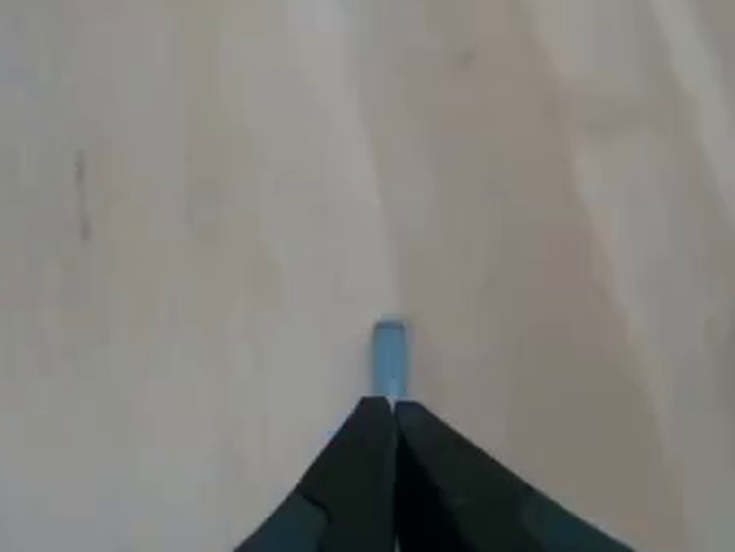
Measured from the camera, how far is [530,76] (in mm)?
201

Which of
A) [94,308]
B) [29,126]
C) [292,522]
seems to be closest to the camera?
[292,522]

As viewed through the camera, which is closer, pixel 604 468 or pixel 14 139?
pixel 604 468

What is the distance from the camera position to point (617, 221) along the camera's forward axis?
184mm

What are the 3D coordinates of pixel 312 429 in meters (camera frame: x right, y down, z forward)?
(-0.013, 0.036, 0.161)

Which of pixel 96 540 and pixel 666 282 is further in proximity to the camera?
pixel 666 282

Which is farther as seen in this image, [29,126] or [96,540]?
[29,126]

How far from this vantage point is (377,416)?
96 mm

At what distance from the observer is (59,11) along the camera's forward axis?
0.209 metres

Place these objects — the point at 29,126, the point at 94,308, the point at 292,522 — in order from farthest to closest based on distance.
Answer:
the point at 29,126 → the point at 94,308 → the point at 292,522

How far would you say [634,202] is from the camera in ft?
0.611

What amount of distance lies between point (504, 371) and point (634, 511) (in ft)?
0.139

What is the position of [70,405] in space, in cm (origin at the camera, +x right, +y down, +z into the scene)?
(-7.1, 3.1, 16.2)

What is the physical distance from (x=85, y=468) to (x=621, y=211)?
14.8 centimetres

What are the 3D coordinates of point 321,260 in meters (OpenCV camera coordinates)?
(-0.012, -0.004, 0.178)

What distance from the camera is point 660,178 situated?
0.189m

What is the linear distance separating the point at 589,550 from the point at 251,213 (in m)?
0.138

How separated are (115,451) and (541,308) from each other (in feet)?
0.355

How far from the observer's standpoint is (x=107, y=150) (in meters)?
0.190

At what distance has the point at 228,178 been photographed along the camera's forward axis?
0.187 meters

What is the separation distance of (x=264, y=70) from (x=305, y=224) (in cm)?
5.1

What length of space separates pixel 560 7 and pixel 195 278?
0.436 ft

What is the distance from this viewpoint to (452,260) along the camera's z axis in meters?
0.179
